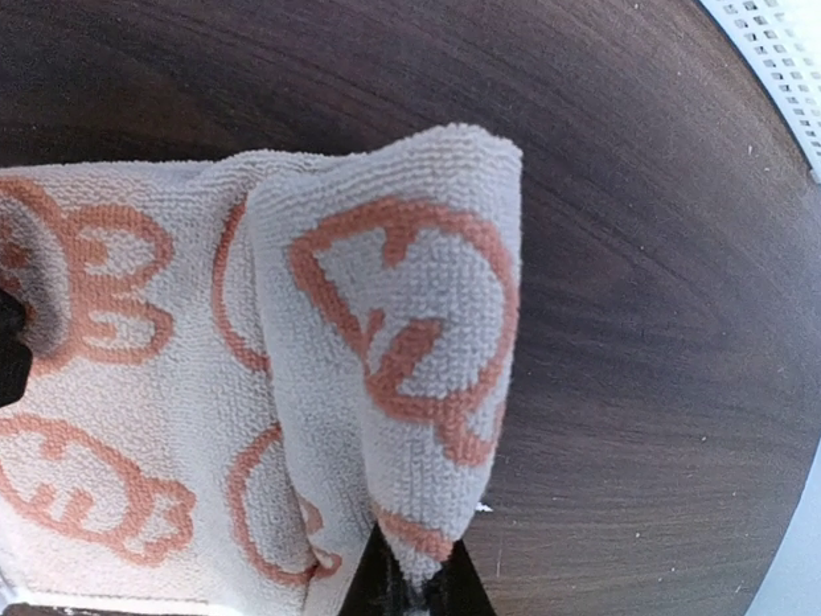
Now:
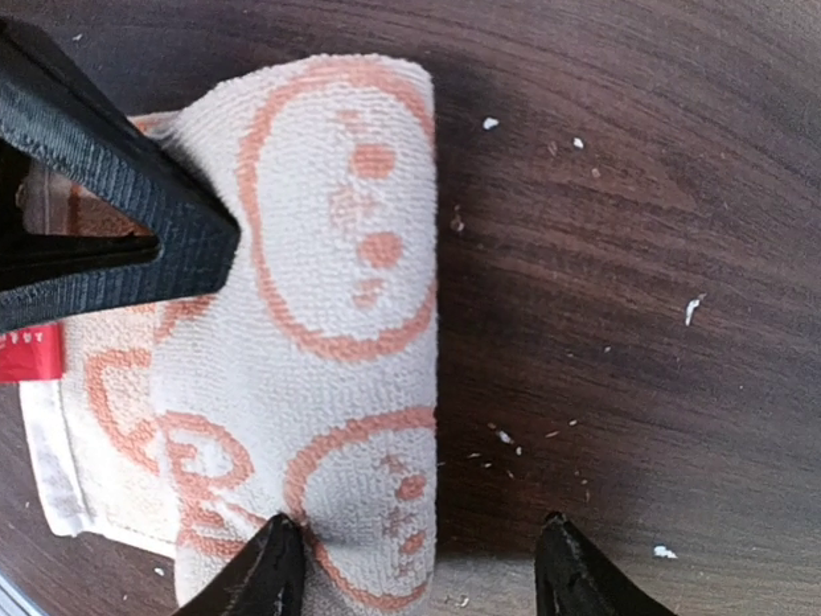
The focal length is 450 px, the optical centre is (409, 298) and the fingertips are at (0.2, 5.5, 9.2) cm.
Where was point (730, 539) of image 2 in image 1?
[533, 493]
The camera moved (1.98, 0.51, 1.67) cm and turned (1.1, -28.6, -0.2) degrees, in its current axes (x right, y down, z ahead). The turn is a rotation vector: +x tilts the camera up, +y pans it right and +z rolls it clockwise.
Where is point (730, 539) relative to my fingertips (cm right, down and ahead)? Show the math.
In image 1: (533, 493)
Lens distortion: too large to triangulate
Depth ~ 9.5 cm
Right of the camera ~ 9.4 cm
Down from the camera ~ 7.1 cm
From the fingertips = (right, down, depth) - fingertips = (9.4, 7.1, 9.5) - (0.2, 5.5, 9.2) = (9.2, 1.6, 0.3) cm
Would the fingertips close on that exact spot? no
